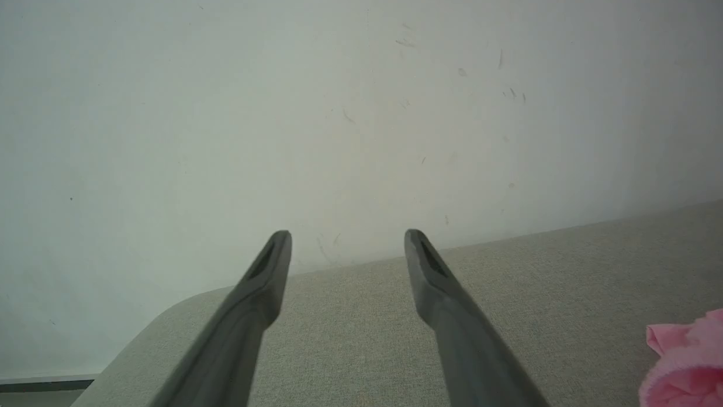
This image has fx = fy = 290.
Prompt: What's the as-the-crow-flies distance from the spot at (361, 386) to the spot at (38, 275)? In m, please.
Response: 0.784

Prompt: Please identify which of the spot at (474, 128) and the spot at (38, 275) is nearest the camera.
Response: spot at (474, 128)

Prompt: Compared with the spot at (656, 297), is the spot at (207, 102) farther from the camera?
Response: yes

Prompt: Which has the larger distance to the camera, the spot at (184, 324) or the spot at (361, 386)?
Response: spot at (184, 324)

Prompt: From where this photo was taken, how far away is the spot at (435, 104)? In m, please.
Response: 0.442

